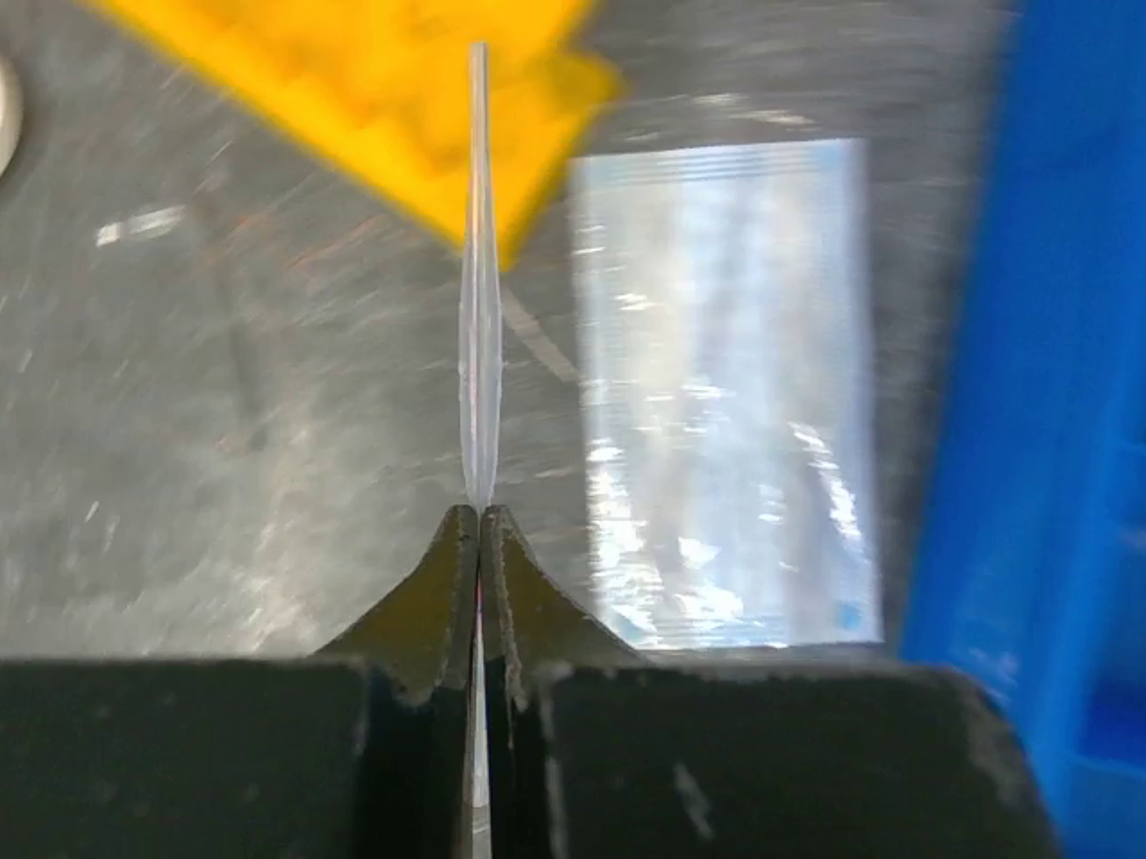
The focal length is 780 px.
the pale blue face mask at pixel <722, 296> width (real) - 98mm
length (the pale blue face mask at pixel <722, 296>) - 174mm
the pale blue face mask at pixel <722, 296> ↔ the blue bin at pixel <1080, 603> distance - 137mm
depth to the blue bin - 179mm
